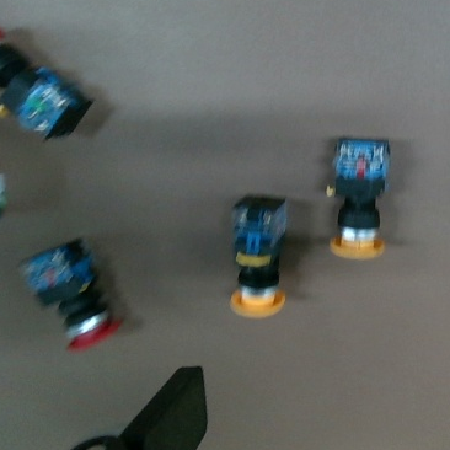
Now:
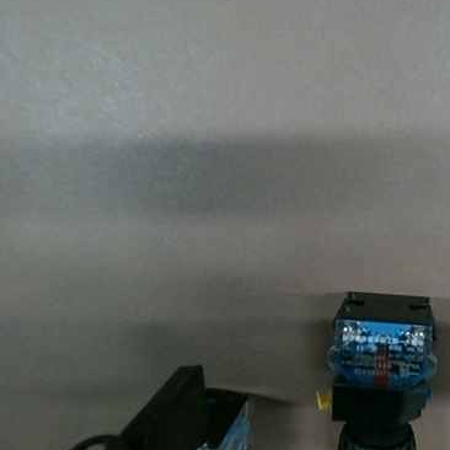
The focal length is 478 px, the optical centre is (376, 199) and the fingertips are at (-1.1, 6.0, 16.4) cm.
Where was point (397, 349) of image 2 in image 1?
[369, 157]
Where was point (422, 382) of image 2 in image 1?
[381, 176]
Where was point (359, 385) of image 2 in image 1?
[349, 178]
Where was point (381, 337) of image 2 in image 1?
[360, 150]
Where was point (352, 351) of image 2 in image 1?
[345, 160]
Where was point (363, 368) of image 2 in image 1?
[351, 168]
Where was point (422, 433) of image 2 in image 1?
[382, 207]
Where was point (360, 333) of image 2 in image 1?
[350, 148]
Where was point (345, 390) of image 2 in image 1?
[341, 180]
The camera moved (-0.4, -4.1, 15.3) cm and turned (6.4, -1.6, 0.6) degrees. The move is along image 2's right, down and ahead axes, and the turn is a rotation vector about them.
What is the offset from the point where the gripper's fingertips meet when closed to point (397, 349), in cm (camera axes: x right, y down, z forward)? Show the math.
In image 1: (369, 157)
Lens distortion: small
Corrected for the turn = (369, 157) rotated by (-6.4, 1.6, -0.6) degrees = (382, 211)
Shift in y = 211 - 349 = -138 px
Pixels from centre = 211 - 199 = 12 px
Depth = (focal length × move down - pixels from centre × move ahead) / shift = (478 × (-4.1) - 12 × 15.3) / (-138) = (-1959.8 - 183.6) / (-138) = -2143.4 / (-138) = 15.5 cm
Right of the camera = (x - centre x) × depth / focal length = (397 - 376) × 15.5 / 478 = 0.7 cm
Down from the camera = (y - centre y) × depth / focal length = (349 - 199) × 15.5 / 478 = 4.9 cm
From the fingertips = (right, down, depth) - fingertips = (0.7, 4.9, 15.5) - (-1.1, 6.0, 16.4) = (1.8, -1.1, -0.9) cm
If I closed now, would that point be between the fingertips? maybe
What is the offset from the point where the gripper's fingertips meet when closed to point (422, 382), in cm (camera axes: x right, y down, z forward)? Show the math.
In image 1: (381, 176)
Lens distortion: small
Corrected for the turn = (381, 176) rotated by (-6.4, 1.6, -0.6) degrees = (394, 229)
Shift in y = 229 - 382 = -153 px
Pixels from centre = 229 - 199 = 30 px
Depth = (focal length × move down - pixels from centre × move ahead) / shift = (478 × (-4.1) - 30 × 15.3) / (-153) = (-1959.8 - 459) / (-153) = -2418.8 / (-153) = 15.8 cm
Right of the camera = (x - centre x) × depth / focal length = (422 - 376) × 15.8 / 478 = 1.5 cm
Down from the camera = (y - centre y) × depth / focal length = (382 - 199) × 15.8 / 478 = 6.0 cm
From the fingertips = (right, down, depth) - fingertips = (1.5, 6.0, 15.8) - (-1.1, 6.0, 16.4) = (2.6, 0.0, -0.6) cm
If I closed now, would that point be between the fingertips? maybe
